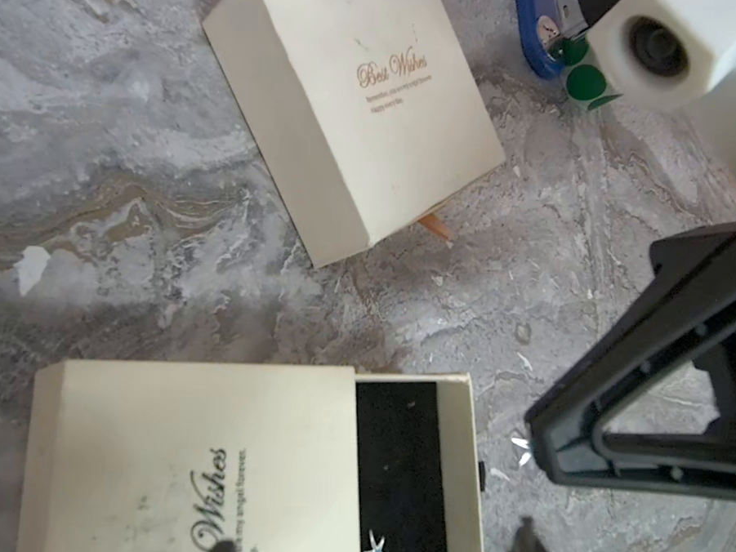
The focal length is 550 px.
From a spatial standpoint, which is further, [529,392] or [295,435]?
[529,392]

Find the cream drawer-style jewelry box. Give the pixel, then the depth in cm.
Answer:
[157,506], 12.6 cm

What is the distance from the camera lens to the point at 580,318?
317 mm

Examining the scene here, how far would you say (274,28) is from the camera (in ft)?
0.55

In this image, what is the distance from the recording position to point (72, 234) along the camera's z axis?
156mm

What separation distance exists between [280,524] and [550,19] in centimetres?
31.7

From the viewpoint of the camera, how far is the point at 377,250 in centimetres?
22.7

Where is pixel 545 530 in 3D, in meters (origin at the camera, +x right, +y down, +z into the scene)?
(0.084, 0.111, 0.264)

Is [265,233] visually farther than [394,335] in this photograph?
No

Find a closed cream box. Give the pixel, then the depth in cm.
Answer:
(351, 99), 18.3 cm

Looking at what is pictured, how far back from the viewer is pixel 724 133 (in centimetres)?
14.8

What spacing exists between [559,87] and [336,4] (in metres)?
0.21

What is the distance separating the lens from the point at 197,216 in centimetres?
18.0

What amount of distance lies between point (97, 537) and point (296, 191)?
0.11 m

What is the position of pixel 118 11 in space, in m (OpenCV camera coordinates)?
(-0.081, -0.080, 0.174)

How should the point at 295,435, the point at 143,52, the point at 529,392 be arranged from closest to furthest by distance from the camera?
the point at 295,435
the point at 143,52
the point at 529,392

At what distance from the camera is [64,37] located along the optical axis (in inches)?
6.40

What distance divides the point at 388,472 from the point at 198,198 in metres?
0.11

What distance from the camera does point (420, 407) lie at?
20.1 cm
